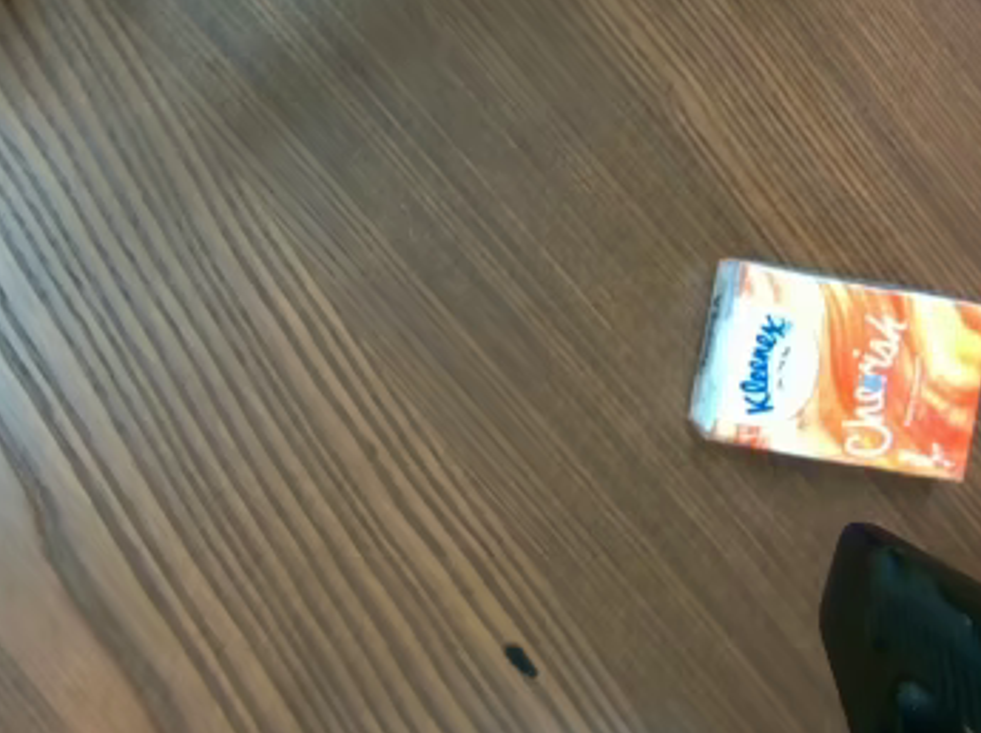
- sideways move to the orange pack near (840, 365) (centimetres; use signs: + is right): 13.3
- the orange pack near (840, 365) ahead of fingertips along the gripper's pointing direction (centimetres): 14.6
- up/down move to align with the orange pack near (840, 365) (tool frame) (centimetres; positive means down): 6.9
